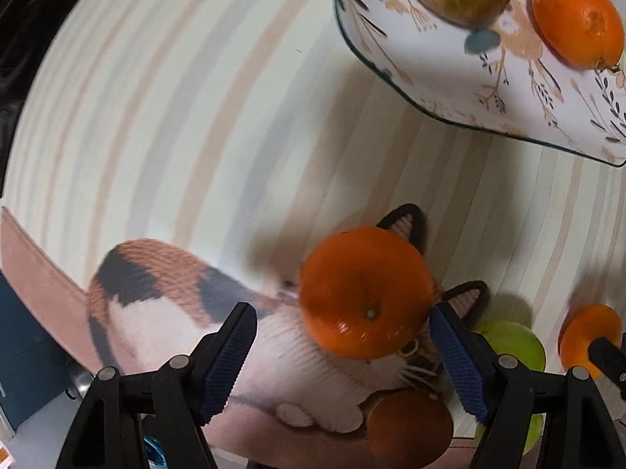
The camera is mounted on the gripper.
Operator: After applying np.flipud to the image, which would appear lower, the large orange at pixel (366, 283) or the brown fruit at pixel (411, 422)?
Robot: the large orange
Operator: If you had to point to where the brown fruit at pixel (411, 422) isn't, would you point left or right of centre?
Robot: left
